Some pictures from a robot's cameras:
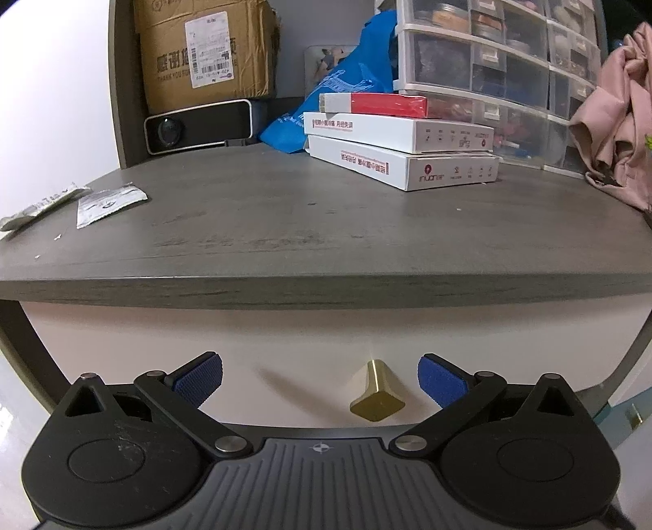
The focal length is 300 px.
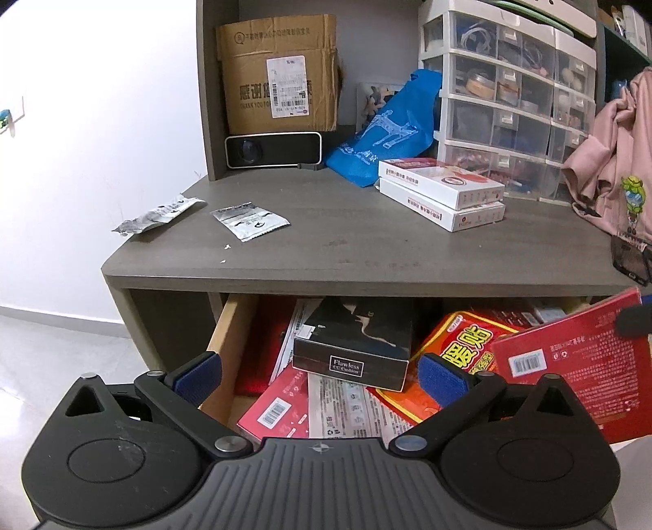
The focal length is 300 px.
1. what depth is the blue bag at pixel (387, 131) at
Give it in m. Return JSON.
{"result_m": 0.577}
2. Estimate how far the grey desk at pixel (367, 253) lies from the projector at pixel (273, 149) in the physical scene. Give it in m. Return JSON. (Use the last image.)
{"result_m": 0.400}
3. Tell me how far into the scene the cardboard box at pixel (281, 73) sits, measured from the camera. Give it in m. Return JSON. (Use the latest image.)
{"result_m": 0.488}
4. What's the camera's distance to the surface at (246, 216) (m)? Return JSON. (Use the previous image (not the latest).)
{"result_m": 0.173}
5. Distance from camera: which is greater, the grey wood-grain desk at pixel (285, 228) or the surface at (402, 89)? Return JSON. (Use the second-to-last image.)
{"result": "surface at (402, 89)"}
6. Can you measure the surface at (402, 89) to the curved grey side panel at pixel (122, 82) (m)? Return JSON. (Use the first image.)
{"result_m": 0.438}
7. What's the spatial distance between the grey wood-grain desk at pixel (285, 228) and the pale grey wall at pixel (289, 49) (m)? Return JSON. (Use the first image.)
{"result_m": 0.558}
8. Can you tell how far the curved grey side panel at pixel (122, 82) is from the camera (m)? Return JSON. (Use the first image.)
{"result_m": 0.339}
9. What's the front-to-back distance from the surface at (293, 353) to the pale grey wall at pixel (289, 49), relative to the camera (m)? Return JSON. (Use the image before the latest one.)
{"result_m": 0.326}
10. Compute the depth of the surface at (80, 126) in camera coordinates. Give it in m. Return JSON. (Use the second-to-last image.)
{"result_m": 0.559}
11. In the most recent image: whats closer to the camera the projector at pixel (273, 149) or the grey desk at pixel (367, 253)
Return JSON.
{"result": "grey desk"}
